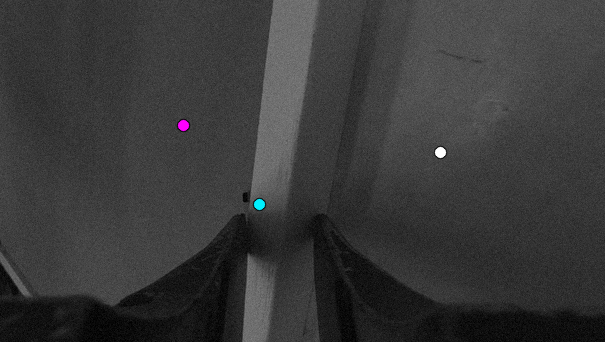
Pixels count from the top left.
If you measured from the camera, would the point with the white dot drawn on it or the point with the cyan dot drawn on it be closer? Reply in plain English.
The point with the white dot drawn on it, it seems.
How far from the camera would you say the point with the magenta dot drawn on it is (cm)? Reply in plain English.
The camera is 20.1 cm from the point with the magenta dot drawn on it.
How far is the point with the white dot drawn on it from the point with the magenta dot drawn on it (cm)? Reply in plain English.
Around 13.2 cm.
